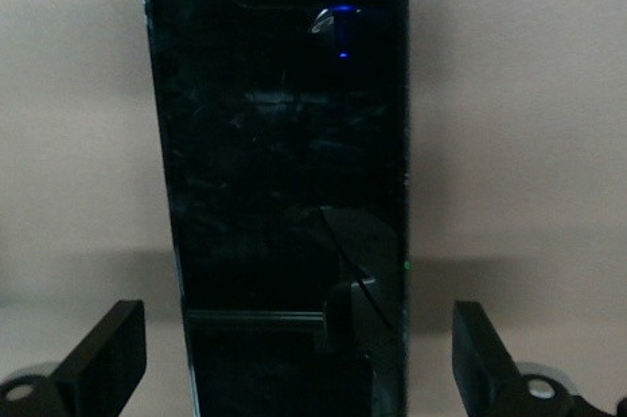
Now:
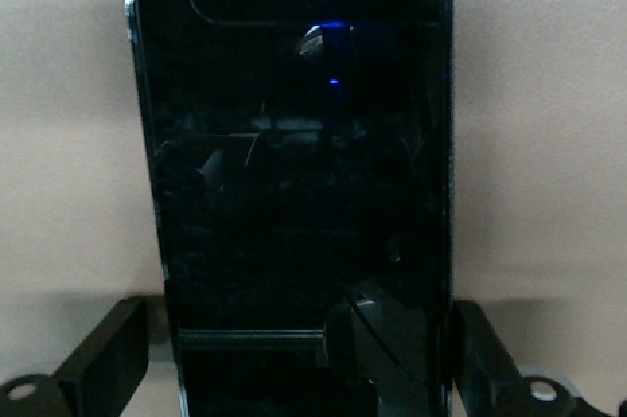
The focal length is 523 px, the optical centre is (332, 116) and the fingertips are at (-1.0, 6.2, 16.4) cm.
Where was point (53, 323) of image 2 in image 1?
[79, 268]
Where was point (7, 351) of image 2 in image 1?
[41, 291]
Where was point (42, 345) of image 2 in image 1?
[70, 286]
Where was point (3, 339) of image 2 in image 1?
[37, 279]
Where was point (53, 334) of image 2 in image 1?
[79, 277]
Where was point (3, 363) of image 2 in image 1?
[37, 303]
